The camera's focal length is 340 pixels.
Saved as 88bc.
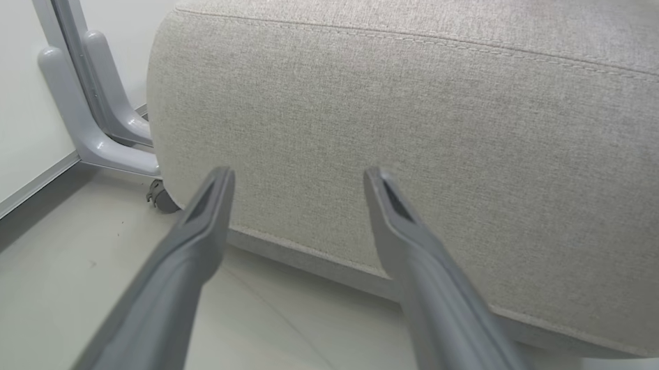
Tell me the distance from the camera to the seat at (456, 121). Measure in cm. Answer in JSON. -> {"result_cm": 22.9}
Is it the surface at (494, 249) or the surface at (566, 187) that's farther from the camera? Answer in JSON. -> {"result": "surface at (494, 249)"}
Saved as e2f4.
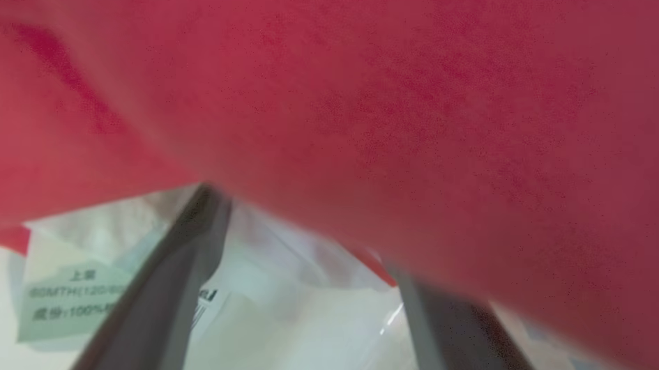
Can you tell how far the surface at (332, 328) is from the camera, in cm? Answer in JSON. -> {"result_cm": 15.6}
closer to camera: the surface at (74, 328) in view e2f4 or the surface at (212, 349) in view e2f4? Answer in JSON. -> {"result": "surface at (74, 328) in view e2f4"}
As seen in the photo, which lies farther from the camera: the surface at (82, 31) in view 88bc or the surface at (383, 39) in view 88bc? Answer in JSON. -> {"result": "surface at (82, 31) in view 88bc"}
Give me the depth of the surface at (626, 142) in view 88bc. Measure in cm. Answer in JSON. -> {"result_cm": 20.7}
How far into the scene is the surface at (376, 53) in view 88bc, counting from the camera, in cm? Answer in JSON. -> {"result_cm": 23.3}
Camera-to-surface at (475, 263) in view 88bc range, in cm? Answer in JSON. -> {"result_cm": 28.7}
